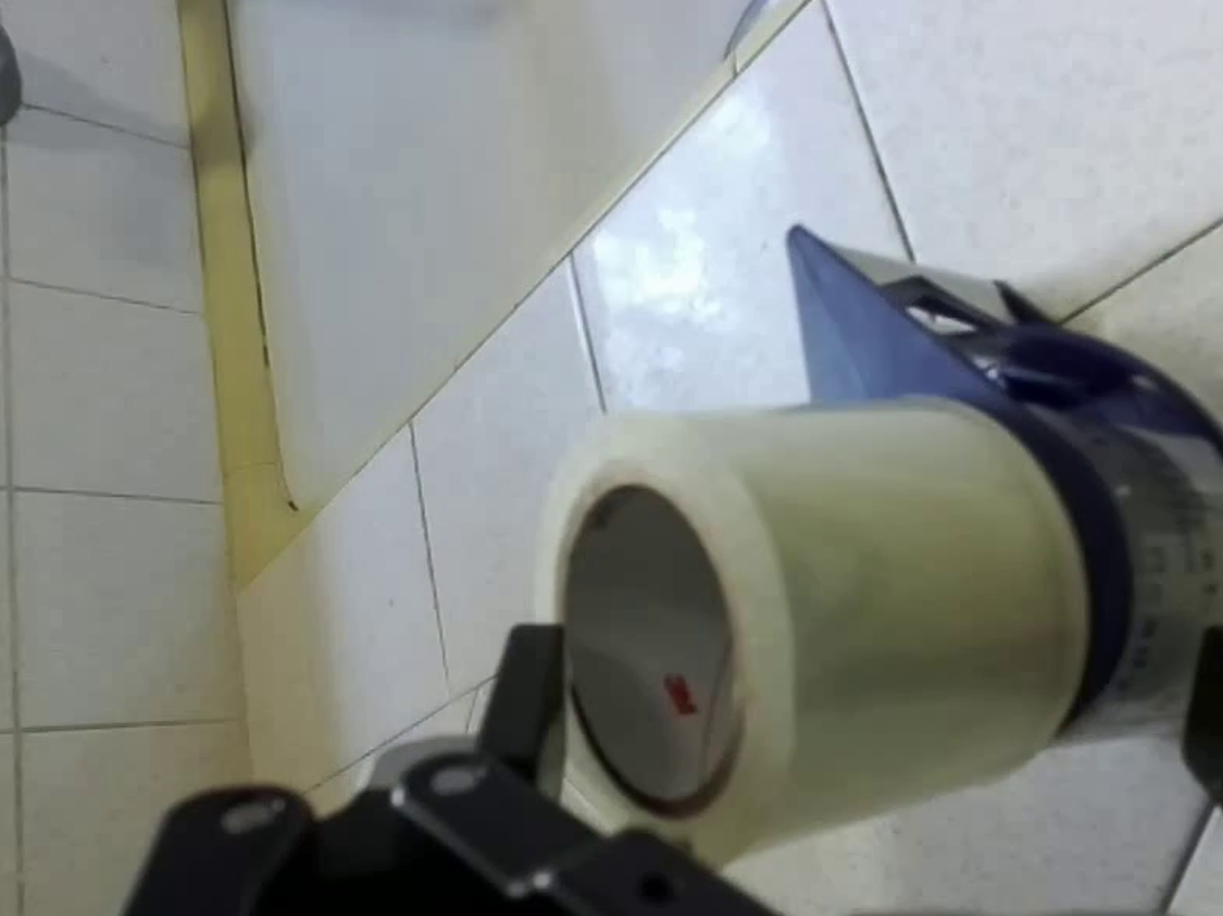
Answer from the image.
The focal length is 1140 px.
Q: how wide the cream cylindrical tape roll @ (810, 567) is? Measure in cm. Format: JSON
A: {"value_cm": 6.8}
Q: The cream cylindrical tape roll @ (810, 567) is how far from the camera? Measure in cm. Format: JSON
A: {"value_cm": 12.5}
